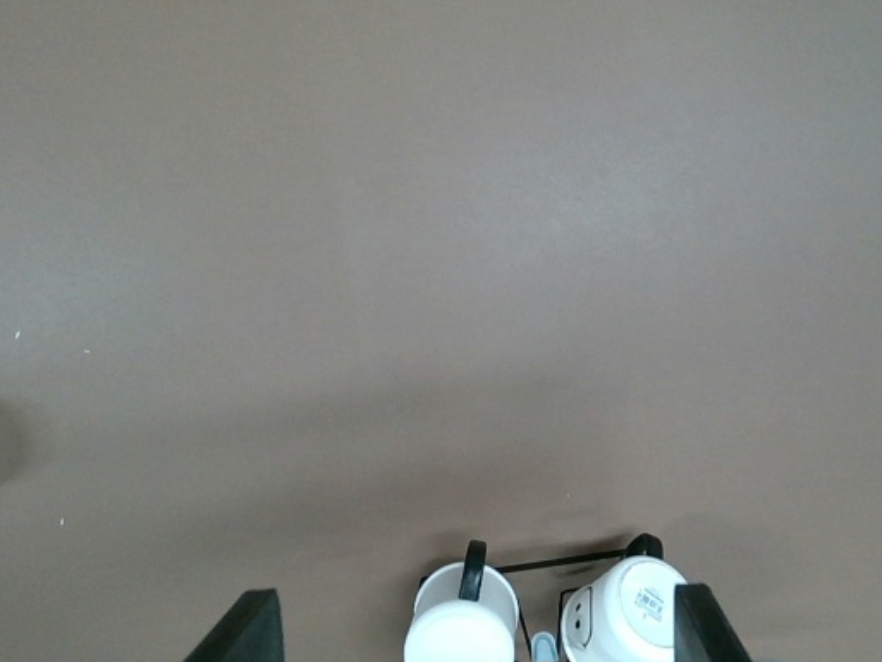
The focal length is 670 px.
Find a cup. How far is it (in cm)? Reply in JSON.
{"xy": [459, 643], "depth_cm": 51.9}
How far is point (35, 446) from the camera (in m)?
0.63
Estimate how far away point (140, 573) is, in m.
0.65
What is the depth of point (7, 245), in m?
0.61
